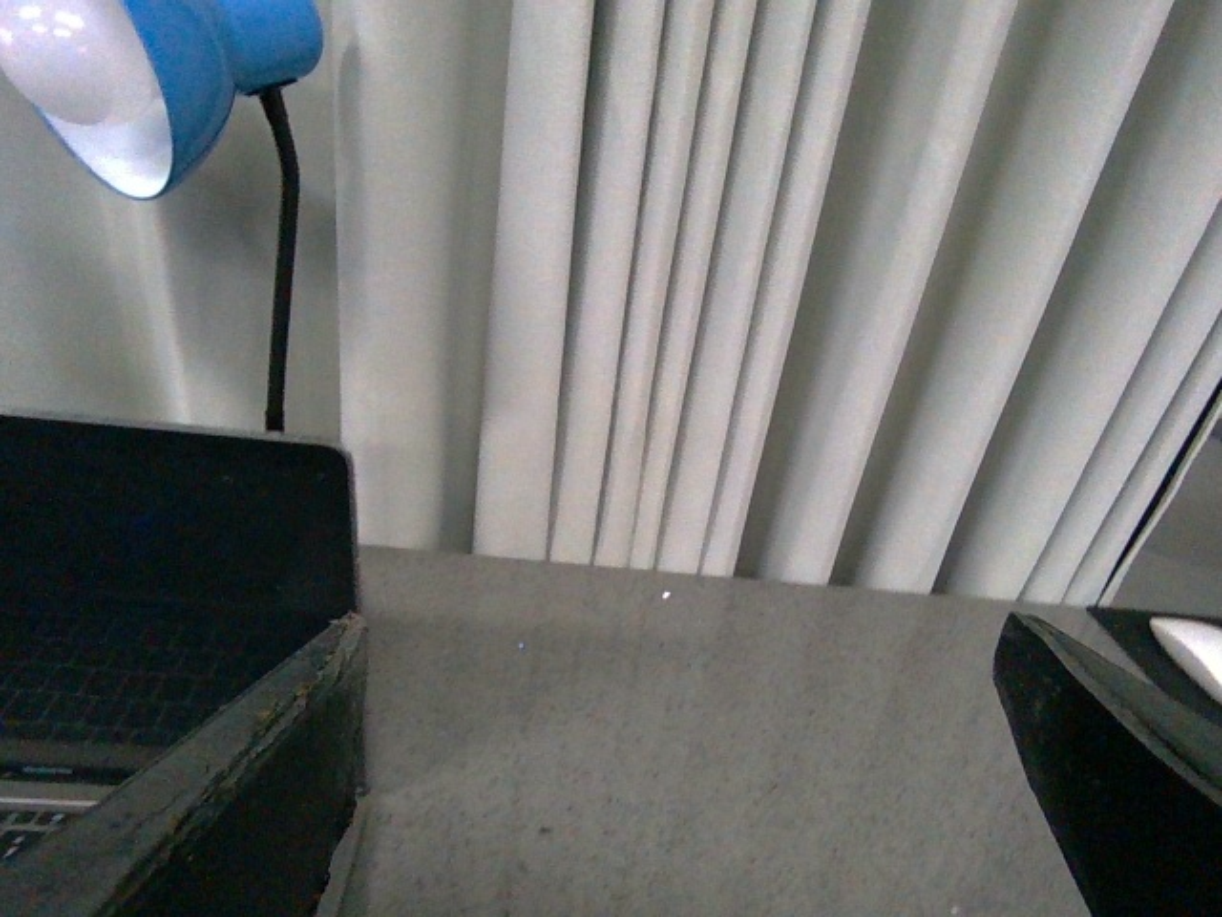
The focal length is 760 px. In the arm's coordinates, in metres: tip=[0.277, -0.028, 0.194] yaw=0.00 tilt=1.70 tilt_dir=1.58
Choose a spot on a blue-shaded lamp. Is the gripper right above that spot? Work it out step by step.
Blue-shaded lamp: at (134, 81)
Going straight down, the gripper lands: below the picture
Gap right in the picture ~ -0.217 m
Gap up in the picture ~ 0.271 m
Picture right, in the arm's axes = (cos(yaw), sin(yaw)) = (cos(0.00), sin(0.00)) = (1.000, 0.000)
Picture up, in the arm's axes = (-sin(yaw), cos(yaw)) = (0.000, 1.000)
Move = gap right * picture right + gap up * picture up = -0.217 * (1.000, 0.000) + 0.271 * (0.000, 1.000) = (-0.217, 0.271) m
Target = tip + move = (0.277, -0.028) + (-0.217, 0.271) = (0.060, 0.243) m
Length of the move = sqrt((-0.217)**2 + 0.271**2) = 0.347 m
Lined up (within 0.02 m)? 0.347 >= 0.02, so no
